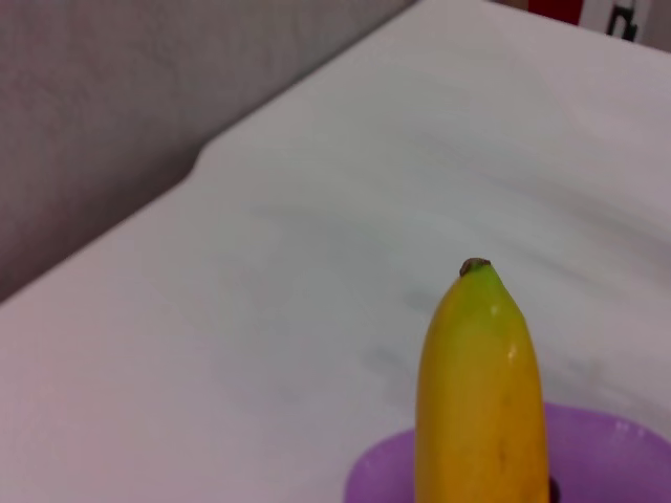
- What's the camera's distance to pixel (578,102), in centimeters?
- roughly 63.8 centimeters
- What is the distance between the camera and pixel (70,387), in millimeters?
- roughly 454 millimeters
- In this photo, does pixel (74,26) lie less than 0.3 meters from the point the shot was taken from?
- no
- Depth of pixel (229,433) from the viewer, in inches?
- roughly 16.6 inches
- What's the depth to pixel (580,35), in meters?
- roughly 0.721 meters
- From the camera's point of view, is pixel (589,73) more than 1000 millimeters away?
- no
